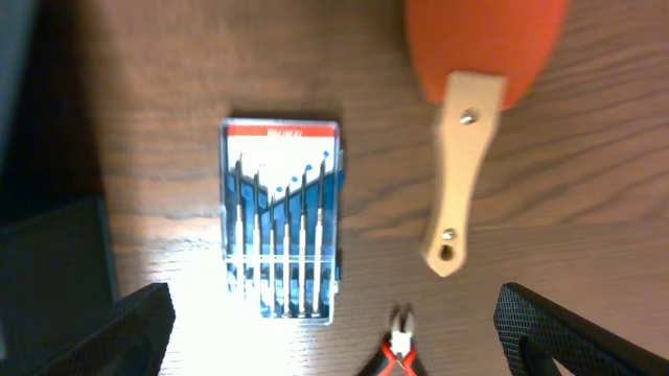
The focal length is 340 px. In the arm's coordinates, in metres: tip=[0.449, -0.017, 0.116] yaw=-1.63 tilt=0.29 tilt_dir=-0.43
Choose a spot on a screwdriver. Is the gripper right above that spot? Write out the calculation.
Screwdriver: pixel (286, 202)
Going straight down, the gripper lands at: (311, 209)
Gap right in the image ~ -0.016 m
Gap up in the image ~ 0.005 m
Image right, in the arm's axes = (cos(yaw), sin(yaw)) = (cos(-1.63), sin(-1.63)) = (-0.059, -0.998)
Image up, in the arm's axes = (-sin(yaw), cos(yaw)) = (0.998, -0.059)
Move = gap right * image right + gap up * image up = -0.016 * (-0.059, -0.998) + 0.005 * (0.998, -0.059) = (0.006, 0.016) m
New position = tip + move = (0.449, -0.017) + (0.006, 0.016) = (0.455, -0.001) m
Length of the move = sqrt(0.006**2 + 0.016**2) = 0.017 m
Lined up (within 0.02 m)? 0.017 < 0.02, so yes
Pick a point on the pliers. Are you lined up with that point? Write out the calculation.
Pliers: pixel (398, 350)
Going straight down, the gripper lands at: (311, 209)
Gap right in the image ~ 0.062 m
Gap up in the image ~ -0.106 m
Image right, in the arm's axes = (cos(yaw), sin(yaw)) = (cos(-1.63), sin(-1.63)) = (-0.059, -0.998)
Image up, in the arm's axes = (-sin(yaw), cos(yaw)) = (0.998, -0.059)
Move = gap right * image right + gap up * image up = 0.062 * (-0.059, -0.998) + (-0.106) * (0.998, -0.059) = (-0.109, -0.056) m
New position = tip + move = (0.449, -0.017) + (-0.109, -0.056) = (0.340, -0.073) m
Length of the move = sqrt((-0.109)**2 + (-0.056)**2) = 0.123 m
Lined up (within 0.02 m)? 0.123 >= 0.02, so no
